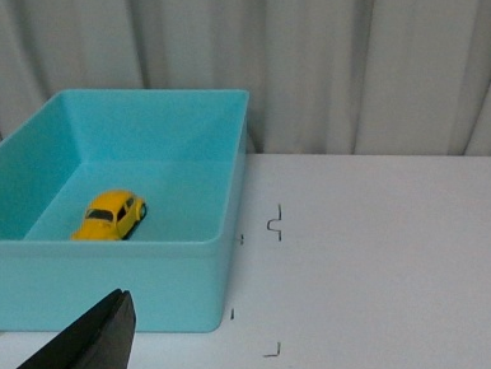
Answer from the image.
[request] Relative to the hand, does the bin at (94, 288) fall on the left or right?
[reply] left
[request] Would moving the gripper 10cm in its pointing direction leave it still before the bin at (94, 288)?
[reply] yes
